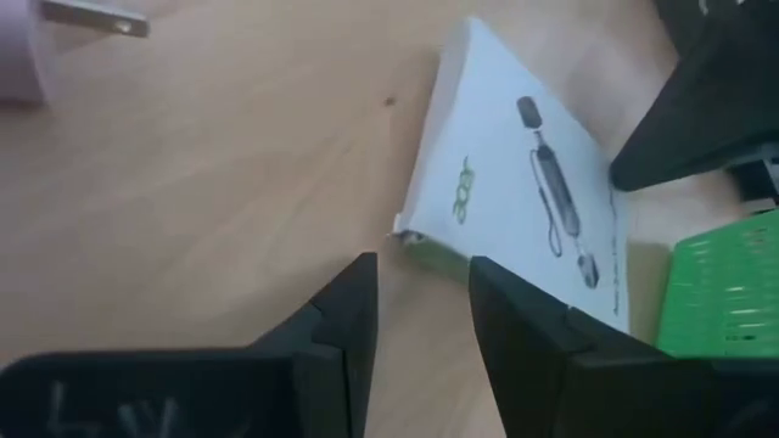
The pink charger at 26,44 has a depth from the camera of 0.064 metres.
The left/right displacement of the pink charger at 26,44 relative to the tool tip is 0.070 metres to the left.
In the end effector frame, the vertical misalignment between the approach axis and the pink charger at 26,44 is 0.059 metres up.
